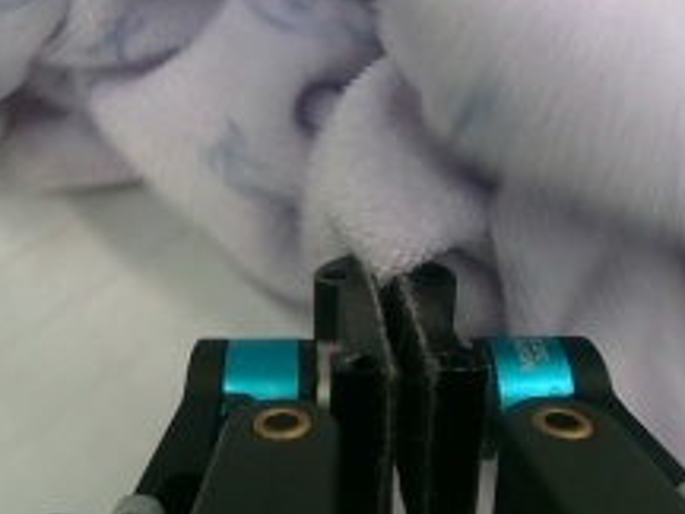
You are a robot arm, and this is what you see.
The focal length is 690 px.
How much farther the spot at pixel (68, 379) is than the spot at pixel (283, 423) from the camera: 6.1 centimeters.
The distance from the camera to the spot at pixel (128, 369) is 13.3 centimeters.
Of the spot at pixel (382, 268) and the spot at pixel (163, 493), the one nearer the lens is the spot at pixel (163, 493).
The estimated depth of the spot at pixel (325, 455) from the camera is 6.3 centimeters.
Between the spot at pixel (325, 455) and the spot at pixel (163, 493), the distance is 1.7 centimeters.
